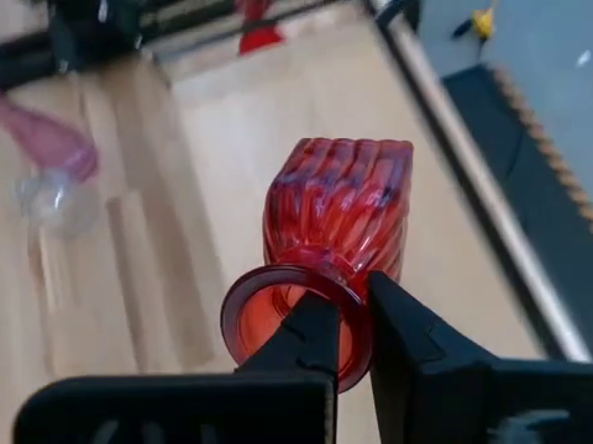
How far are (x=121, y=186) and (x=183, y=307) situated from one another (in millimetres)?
180

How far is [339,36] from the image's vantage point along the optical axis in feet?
1.22

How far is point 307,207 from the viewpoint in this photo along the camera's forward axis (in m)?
0.11

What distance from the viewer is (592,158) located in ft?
4.27

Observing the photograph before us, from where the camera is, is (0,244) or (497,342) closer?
(497,342)

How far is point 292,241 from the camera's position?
0.11 m

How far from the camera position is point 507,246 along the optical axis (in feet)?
1.38

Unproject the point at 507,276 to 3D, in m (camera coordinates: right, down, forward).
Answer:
(0.222, 0.058, 0.411)

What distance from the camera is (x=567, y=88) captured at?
139.4 cm

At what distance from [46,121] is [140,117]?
4.37 inches

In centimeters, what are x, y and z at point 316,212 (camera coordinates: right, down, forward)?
(0.6, -0.3, 11.1)

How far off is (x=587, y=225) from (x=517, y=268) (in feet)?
3.46

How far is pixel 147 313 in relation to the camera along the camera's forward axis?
460mm

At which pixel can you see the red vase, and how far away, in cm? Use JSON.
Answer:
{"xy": [334, 222], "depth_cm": 10.9}

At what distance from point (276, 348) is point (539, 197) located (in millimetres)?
1433

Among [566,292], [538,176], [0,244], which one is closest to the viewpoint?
[0,244]

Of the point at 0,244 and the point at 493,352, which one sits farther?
the point at 0,244

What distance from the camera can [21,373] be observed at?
454 millimetres
